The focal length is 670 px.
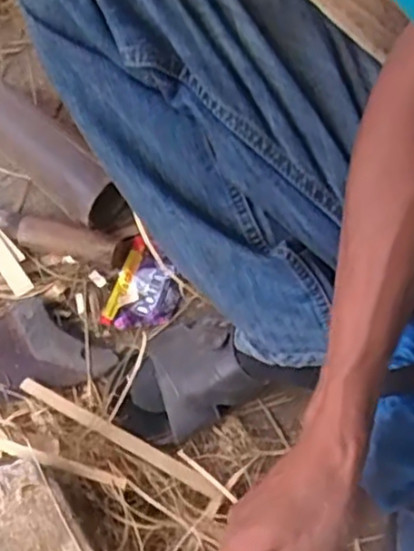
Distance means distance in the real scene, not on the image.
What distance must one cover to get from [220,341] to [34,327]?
197mm

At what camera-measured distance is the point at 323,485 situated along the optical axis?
0.422 metres

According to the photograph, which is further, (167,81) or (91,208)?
(91,208)

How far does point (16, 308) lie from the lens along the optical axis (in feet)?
2.275

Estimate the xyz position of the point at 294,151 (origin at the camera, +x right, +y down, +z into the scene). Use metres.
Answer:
(0.059, -0.085, 0.467)

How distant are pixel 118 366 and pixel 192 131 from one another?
11.32 inches

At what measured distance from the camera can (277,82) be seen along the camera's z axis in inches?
17.97

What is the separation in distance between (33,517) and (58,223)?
1.071 feet

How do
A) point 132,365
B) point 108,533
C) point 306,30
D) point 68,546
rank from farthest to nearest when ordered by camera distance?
point 132,365, point 108,533, point 68,546, point 306,30

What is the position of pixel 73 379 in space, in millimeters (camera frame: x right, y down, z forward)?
(-139, 108, 681)

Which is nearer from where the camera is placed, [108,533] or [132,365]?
[108,533]

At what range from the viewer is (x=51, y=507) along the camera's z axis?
543mm

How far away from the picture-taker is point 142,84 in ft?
1.528

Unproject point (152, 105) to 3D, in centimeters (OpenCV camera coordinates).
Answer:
(-3.9, -12.0, 47.7)

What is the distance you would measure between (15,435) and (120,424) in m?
0.103

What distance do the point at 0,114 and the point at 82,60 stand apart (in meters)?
0.335

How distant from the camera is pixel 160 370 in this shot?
0.658 metres

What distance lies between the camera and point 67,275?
739 millimetres

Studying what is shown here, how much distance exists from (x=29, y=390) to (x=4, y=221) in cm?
20.5

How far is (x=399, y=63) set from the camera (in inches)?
16.33

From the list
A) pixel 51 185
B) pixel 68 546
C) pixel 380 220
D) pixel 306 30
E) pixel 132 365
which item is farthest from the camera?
pixel 51 185

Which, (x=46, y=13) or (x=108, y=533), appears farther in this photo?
(x=108, y=533)

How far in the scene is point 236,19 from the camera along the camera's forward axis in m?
0.447
